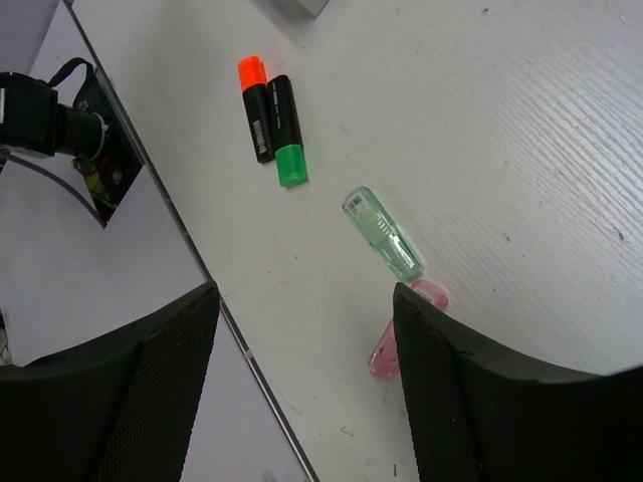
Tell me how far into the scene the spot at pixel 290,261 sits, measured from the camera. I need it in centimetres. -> about 36.3 cm
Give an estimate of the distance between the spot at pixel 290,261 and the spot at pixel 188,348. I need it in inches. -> about 9.8 in
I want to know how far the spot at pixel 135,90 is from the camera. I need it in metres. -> about 0.521 m
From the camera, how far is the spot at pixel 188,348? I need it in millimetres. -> about 115 mm
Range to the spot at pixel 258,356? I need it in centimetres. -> about 38.1 cm
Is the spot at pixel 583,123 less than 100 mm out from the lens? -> no
